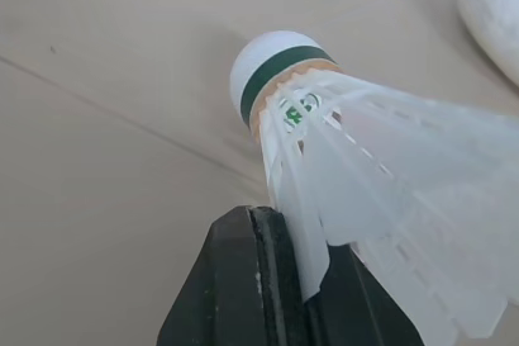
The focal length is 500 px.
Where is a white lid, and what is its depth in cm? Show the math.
Position in the image: (268, 43)
Edge pixels: (230, 89), (299, 33)
Size in pixels = √((299 - 230)² + (89 - 33)²) = 89 px
Physical size ≈ 2.2 cm
Depth = focal length × physical size / size in pixels = 500 × 2.2 / 89 = 12.4 cm
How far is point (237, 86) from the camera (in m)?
0.121
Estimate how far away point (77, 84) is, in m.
0.120
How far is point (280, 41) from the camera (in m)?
0.118
